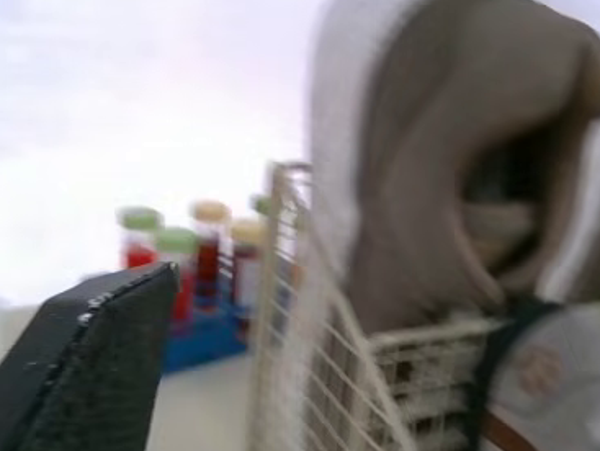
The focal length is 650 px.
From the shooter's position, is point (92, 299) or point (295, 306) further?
point (295, 306)

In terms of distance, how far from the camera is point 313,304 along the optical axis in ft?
0.819

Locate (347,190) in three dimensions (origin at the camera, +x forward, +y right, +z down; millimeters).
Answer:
(232, 18, -13)

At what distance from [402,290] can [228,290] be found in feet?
1.256

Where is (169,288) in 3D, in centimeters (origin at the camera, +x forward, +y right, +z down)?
(9.6, -1.9, 0.9)

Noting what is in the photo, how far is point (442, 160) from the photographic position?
0.665ft

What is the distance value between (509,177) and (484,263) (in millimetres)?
32

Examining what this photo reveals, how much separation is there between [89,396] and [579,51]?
17.8 centimetres

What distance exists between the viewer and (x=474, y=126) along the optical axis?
0.647 feet

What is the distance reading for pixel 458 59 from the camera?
201 mm

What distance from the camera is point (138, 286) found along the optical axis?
87 mm

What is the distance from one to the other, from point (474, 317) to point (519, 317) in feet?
0.056

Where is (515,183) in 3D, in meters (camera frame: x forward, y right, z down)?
(0.228, 0.078, -0.015)

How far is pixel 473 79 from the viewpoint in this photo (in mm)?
196

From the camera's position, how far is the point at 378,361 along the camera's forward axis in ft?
0.730

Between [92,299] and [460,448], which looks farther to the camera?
[460,448]

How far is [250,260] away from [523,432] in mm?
386

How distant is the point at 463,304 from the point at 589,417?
0.054 meters

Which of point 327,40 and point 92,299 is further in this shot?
point 327,40

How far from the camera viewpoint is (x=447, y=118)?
0.199m

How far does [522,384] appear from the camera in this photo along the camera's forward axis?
214 millimetres
